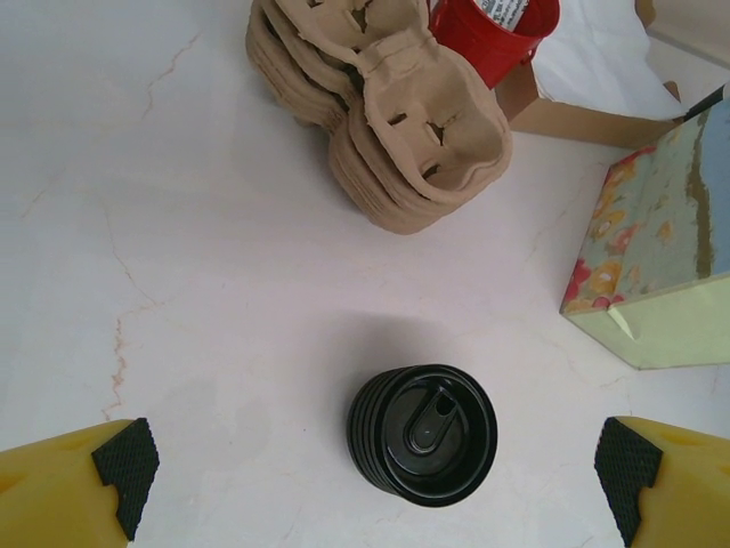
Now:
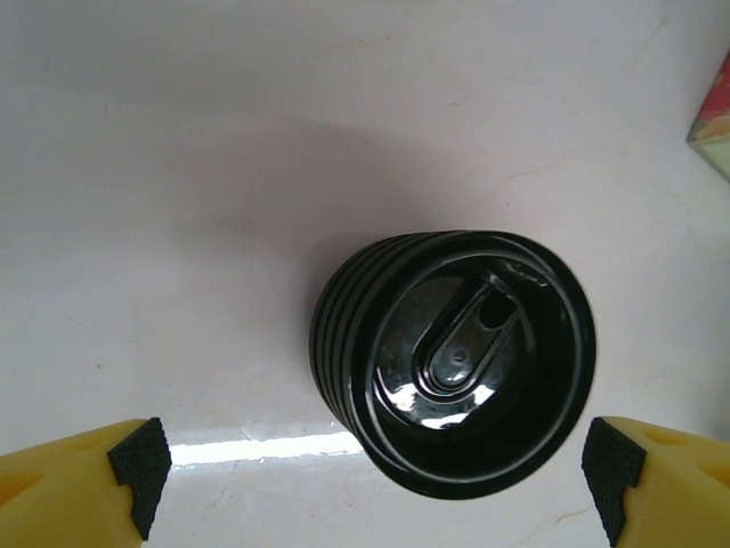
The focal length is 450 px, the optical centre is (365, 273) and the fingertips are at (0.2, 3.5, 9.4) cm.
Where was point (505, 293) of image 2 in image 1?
[449, 397]
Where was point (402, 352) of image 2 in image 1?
[397, 428]
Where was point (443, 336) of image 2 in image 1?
[418, 419]
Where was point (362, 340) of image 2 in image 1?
[379, 419]
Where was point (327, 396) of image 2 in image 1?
[359, 458]
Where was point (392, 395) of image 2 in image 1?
[394, 453]
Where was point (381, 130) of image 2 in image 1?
[381, 313]
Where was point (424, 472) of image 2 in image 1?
[416, 492]
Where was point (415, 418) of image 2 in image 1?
[407, 467]
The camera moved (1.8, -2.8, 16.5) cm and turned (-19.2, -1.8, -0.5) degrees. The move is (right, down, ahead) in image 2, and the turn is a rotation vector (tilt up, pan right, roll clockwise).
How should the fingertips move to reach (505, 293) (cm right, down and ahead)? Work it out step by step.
Match in image 1: (449, 397)
Lens distortion: small
With the camera's turn undone = (449, 397) rotated by (19.2, 1.8, 0.5) degrees = (460, 244)
Shift in y = 244 - 293 = -49 px
Pixels from centre = 244 - 273 = -29 px
Depth = (focal length * move down - pixels from centre * move ahead) / shift = (450 * (-2.8) - (-29) * 16.5) / (-49) = (-1260 - (-478.5)) / (-49) = -781.5 / (-49) = 15.9 cm
Right of the camera = (x - centre x) * depth / focal length = (505 - 365) * 15.9 / 450 = 4.9 cm
Down from the camera = (y - centre y) * depth / focal length = (293 - 273) * 15.9 / 450 = 0.7 cm
Offset = (right, down, depth) - fingertips = (4.9, 0.7, 15.9) - (0.2, 3.5, 9.4) = (4.7, -2.8, 6.5) cm
Would closing now pinch that exact spot? no
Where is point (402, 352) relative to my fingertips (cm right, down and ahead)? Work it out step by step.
Match in image 1: (397, 428)
Lens distortion: small
With the camera's turn undone = (397, 428) rotated by (19.2, 1.8, 0.5) degrees = (409, 272)
Shift in y = 272 - 352 = -80 px
Pixels from centre = 272 - 273 = -1 px
Depth = (focal length * move down - pixels from centre * move ahead) / shift = (450 * (-2.8) - (-1) * 16.5) / (-80) = (-1260 - (-16.5)) / (-80) = -1243.5 / (-80) = 15.5 cm
Right of the camera = (x - centre x) * depth / focal length = (402 - 365) * 15.5 / 450 = 1.3 cm
Down from the camera = (y - centre y) * depth / focal length = (352 - 273) * 15.5 / 450 = 2.7 cm
Offset = (right, down, depth) - fingertips = (1.3, 2.7, 15.5) - (0.2, 3.5, 9.4) = (1.1, -0.8, 6.1) cm
Would closing now pinch that exact spot? no
